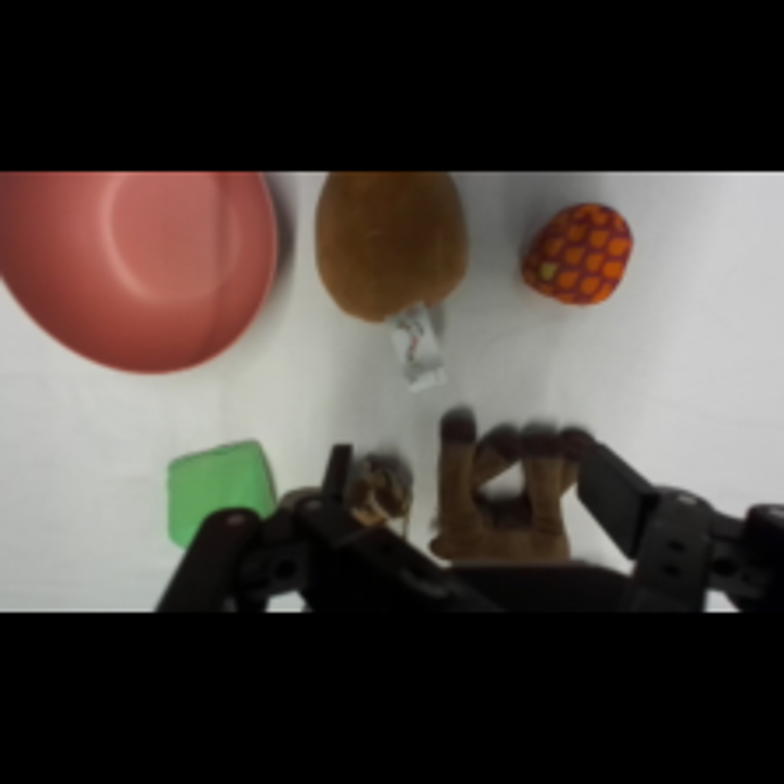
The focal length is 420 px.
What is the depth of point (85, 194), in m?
0.29
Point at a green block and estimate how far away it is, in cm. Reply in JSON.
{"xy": [218, 491], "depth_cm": 34.6}
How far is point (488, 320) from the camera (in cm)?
32.7
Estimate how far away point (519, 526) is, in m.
0.35
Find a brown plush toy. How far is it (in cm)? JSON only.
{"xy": [502, 544], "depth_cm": 34.2}
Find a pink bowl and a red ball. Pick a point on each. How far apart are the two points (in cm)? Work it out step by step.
Pink bowl: at (141, 264), depth ~ 31.2 cm
Red ball: at (579, 253), depth ~ 26.5 cm
Offset across the image ~ 30.2 cm
Depth offset = 31.2 - 26.5 = 4.7 cm
Distance = sqrt(offset across the image**2 + depth offset**2) = sqrt(30.2**2 + 4.7**2) = 30.6 cm
